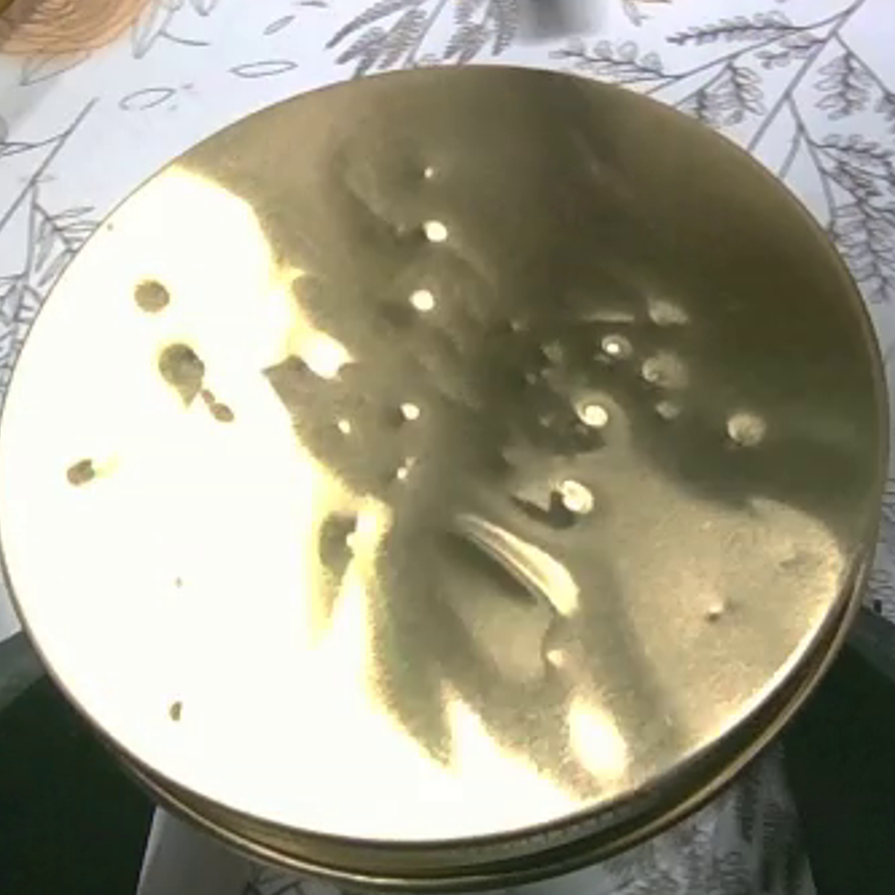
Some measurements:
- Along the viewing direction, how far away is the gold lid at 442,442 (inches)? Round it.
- 4 in.
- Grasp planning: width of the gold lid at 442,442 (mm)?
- 78 mm.
